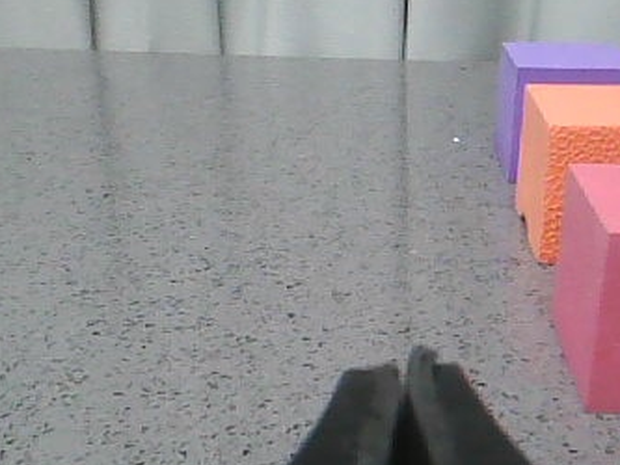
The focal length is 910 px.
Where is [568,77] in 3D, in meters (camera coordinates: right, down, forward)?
(0.125, -0.075, 0.431)

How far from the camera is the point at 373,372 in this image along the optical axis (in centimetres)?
11.6

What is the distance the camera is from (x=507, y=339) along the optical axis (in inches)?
12.32

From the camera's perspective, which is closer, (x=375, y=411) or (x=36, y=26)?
(x=375, y=411)

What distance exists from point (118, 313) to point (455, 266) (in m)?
0.131

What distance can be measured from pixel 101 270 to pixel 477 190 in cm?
18.4

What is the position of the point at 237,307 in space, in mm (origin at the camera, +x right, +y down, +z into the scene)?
(-26, 28, 339)

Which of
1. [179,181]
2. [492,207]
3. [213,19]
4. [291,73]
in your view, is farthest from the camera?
[213,19]

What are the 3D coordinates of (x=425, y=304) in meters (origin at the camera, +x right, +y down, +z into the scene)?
(0.043, 0.027, 0.337)

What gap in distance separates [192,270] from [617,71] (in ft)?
0.733

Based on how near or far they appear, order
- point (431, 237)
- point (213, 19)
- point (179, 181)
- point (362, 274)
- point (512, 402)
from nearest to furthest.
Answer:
point (512, 402) → point (362, 274) → point (431, 237) → point (179, 181) → point (213, 19)

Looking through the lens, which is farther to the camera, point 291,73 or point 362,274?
point 291,73

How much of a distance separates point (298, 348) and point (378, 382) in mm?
200

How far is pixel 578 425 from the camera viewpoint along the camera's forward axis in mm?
266

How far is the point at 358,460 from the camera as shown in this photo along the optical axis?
9.2cm

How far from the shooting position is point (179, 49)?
723 mm

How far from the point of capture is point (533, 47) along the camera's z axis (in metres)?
0.474

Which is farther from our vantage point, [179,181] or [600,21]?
[600,21]

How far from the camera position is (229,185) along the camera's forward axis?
1.502 feet

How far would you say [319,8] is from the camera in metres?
0.704

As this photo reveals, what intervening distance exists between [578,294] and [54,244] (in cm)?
22.1

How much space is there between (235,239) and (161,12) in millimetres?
368

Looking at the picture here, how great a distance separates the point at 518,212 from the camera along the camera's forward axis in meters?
0.412
